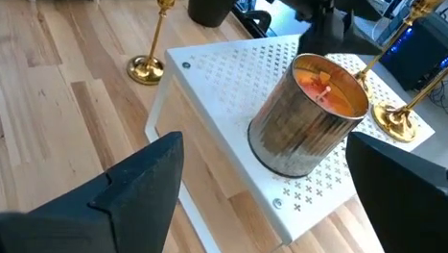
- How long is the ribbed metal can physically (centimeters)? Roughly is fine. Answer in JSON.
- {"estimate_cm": 11}
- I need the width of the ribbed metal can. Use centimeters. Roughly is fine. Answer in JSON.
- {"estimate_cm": 7}
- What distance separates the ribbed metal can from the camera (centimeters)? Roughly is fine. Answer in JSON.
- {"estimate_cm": 25}
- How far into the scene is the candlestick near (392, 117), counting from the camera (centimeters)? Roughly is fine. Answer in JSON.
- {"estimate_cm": 41}
